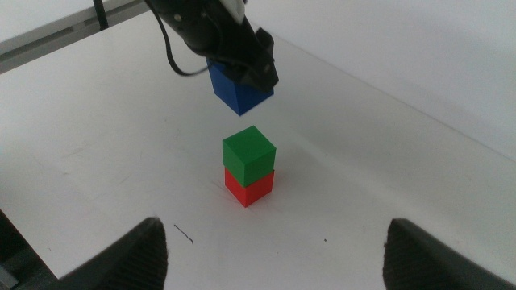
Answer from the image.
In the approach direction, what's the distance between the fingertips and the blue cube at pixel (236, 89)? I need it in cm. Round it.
26 cm
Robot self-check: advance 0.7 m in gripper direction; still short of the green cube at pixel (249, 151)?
no
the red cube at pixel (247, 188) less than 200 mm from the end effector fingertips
no
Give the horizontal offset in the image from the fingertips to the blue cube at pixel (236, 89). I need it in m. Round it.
left 0.03 m
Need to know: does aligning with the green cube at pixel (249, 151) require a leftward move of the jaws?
yes
